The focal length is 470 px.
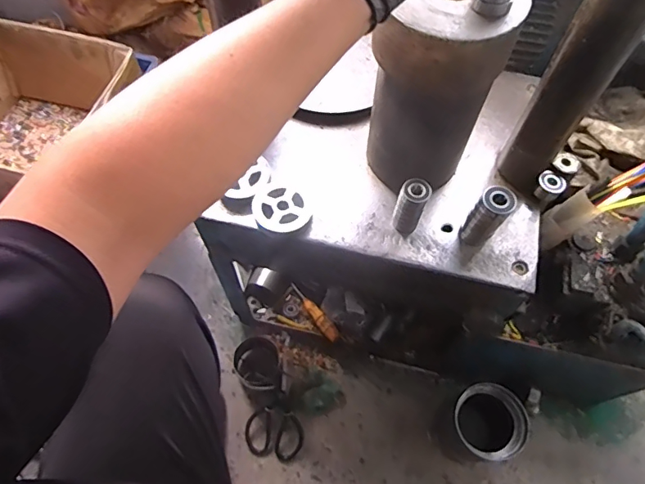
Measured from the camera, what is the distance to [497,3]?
437 mm

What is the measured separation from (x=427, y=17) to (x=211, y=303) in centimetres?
79.2

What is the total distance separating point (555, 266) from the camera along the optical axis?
2.366 ft

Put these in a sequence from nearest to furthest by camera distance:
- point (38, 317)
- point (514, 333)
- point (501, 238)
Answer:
point (38, 317) < point (501, 238) < point (514, 333)

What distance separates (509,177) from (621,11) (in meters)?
0.257

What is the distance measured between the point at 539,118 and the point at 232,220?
409mm

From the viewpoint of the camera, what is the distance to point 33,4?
1425 mm

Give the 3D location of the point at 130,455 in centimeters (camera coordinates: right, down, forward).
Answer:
(-20.2, 22.5, 49.4)

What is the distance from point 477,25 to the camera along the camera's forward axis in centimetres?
44.4

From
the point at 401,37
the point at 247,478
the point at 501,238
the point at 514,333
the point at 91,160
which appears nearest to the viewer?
the point at 91,160

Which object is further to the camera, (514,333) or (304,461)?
(304,461)

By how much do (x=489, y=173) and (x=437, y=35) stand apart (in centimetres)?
29.6

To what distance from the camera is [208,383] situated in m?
0.571

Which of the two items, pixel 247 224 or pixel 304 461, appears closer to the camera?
pixel 247 224

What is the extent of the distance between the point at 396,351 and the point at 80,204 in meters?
0.806

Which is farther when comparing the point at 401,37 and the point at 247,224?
the point at 247,224

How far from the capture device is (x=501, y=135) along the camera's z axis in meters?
0.704

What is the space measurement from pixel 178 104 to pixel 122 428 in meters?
0.369

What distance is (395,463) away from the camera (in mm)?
916

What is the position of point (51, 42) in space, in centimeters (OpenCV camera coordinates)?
(-47.4, -35.1, 82.2)

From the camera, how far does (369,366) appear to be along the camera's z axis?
3.247 feet

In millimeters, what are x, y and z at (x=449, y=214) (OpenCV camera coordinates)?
(175, -38, 645)

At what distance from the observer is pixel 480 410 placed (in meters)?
0.941
